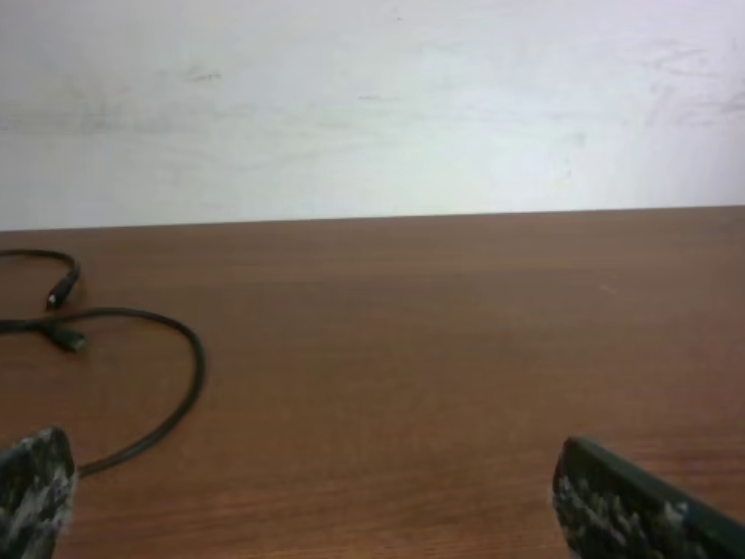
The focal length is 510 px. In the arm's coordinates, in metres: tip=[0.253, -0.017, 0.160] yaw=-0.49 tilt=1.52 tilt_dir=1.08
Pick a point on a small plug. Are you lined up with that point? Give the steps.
Small plug: pixel (65, 339)
Where the gripper would land if lowered vertically: below the picture
Error right in the picture ≈ -0.207 m
Error up in the picture ≈ 0.261 m
Picture right, in the arm's axes = (cos(yaw), sin(yaw)) = (cos(-0.49), sin(-0.49)) = (0.882, -0.471)
Picture up, in the arm's axes = (-sin(yaw), cos(yaw)) = (0.471, 0.882)
Move = error right * picture right + error up * picture up = -0.207 * (0.882, -0.471) + 0.261 * (0.471, 0.882) = (-0.060, 0.328) m
Target = tip + move = (0.253, -0.017) + (-0.060, 0.328) = (0.193, 0.311) m
Distance to move = sqrt((-0.060)^2 + 0.328^2) = 0.333 m
Lined up (within 0.02 m)? 0.333 >= 0.02, so no
